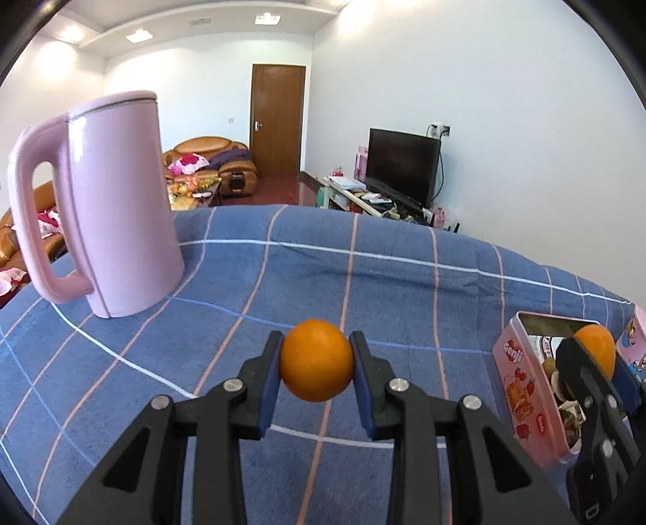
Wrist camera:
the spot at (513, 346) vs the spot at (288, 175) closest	The spot at (513, 346)
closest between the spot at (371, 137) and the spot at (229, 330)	The spot at (229, 330)
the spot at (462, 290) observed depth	0.22 m
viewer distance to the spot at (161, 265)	0.22 m
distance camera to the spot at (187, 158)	2.70 m
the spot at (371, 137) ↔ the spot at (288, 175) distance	2.57 m
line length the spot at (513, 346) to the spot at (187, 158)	3.55 m
